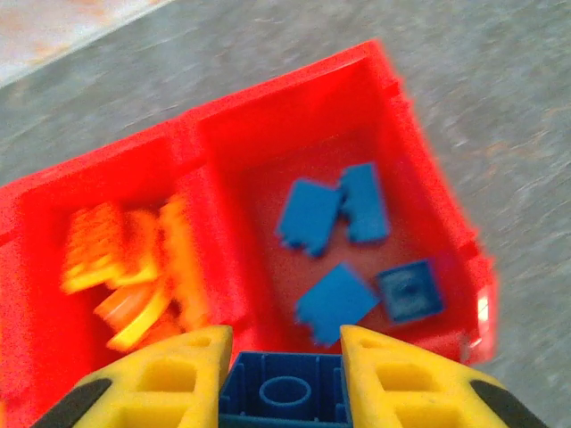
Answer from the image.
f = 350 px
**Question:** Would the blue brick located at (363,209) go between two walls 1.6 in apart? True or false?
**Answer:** true

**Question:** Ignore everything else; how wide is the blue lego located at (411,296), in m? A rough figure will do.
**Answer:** roughly 0.03 m

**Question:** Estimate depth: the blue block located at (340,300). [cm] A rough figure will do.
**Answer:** roughly 20 cm

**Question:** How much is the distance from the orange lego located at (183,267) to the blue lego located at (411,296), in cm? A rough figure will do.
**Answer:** roughly 14 cm

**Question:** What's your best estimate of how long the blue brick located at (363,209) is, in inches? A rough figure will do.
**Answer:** roughly 2 in

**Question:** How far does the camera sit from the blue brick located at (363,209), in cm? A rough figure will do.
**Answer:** roughly 22 cm

